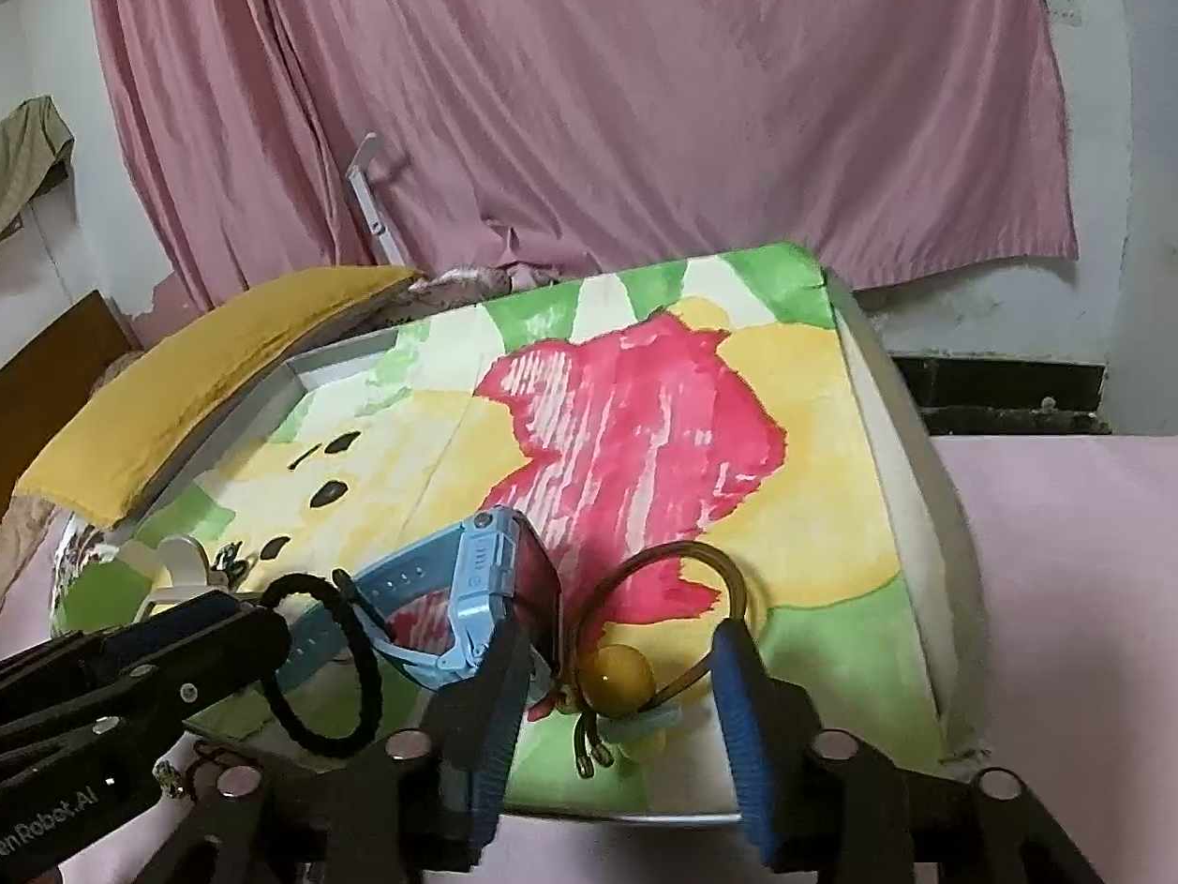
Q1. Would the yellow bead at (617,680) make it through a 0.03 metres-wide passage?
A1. Yes

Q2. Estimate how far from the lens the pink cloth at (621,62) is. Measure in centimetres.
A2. 88.8 centimetres

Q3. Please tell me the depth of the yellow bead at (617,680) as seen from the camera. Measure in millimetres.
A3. 126 millimetres

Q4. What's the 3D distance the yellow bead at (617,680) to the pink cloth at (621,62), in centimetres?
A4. 115.4 centimetres

